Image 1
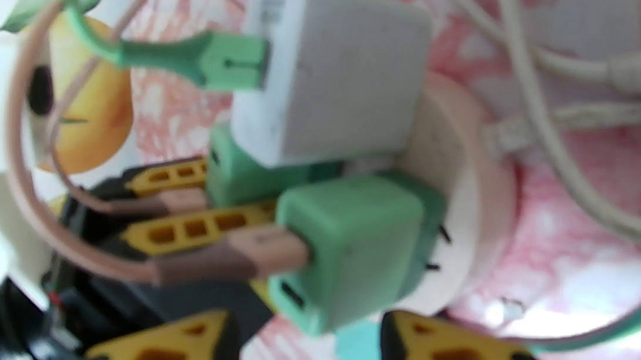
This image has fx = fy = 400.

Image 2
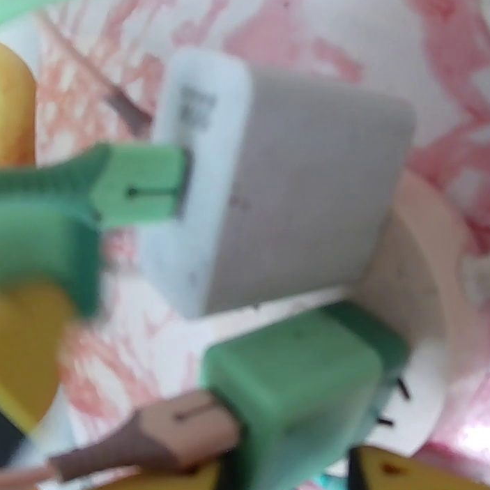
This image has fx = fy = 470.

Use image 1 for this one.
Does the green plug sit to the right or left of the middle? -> left
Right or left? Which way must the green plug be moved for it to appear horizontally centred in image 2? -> right
